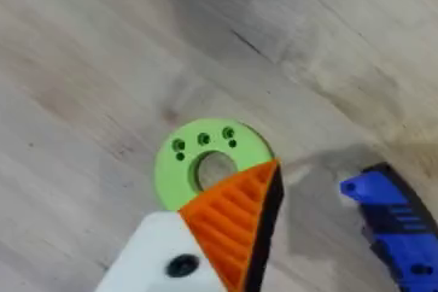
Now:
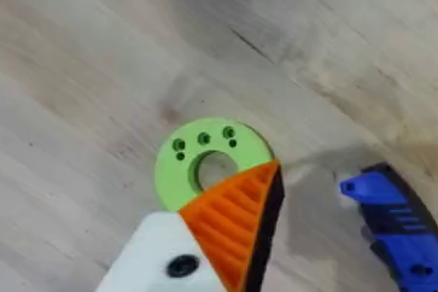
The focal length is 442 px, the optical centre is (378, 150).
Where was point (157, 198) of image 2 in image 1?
[157, 198]
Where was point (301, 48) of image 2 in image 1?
[300, 49]
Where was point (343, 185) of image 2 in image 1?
[343, 185]
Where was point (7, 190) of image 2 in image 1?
[8, 190]
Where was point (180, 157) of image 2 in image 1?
[180, 157]
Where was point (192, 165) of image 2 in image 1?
[192, 165]
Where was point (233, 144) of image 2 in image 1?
[233, 144]
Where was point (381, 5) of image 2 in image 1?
[381, 6]
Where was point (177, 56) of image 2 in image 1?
[178, 56]
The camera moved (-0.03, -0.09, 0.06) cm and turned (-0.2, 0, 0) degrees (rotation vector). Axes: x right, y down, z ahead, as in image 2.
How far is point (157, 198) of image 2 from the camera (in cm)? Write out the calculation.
In image 1: (157, 198)
Lens distortion: small
Corrected for the turn = (157, 198) rotated by (0.2, 0, 0) degrees = (157, 196)
Disparity in y = 196 − 198 = -2 px, too small to triangulate
Depth ≈ 35.7 cm
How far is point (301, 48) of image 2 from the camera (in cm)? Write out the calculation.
In image 1: (300, 49)
Lens distortion: small
Corrected for the turn = (300, 49) rotated by (0.2, 0, 0) degrees = (300, 47)
Disparity in x = 300 − 301 = -1 px, too small to triangulate
Depth ≈ 37.3 cm
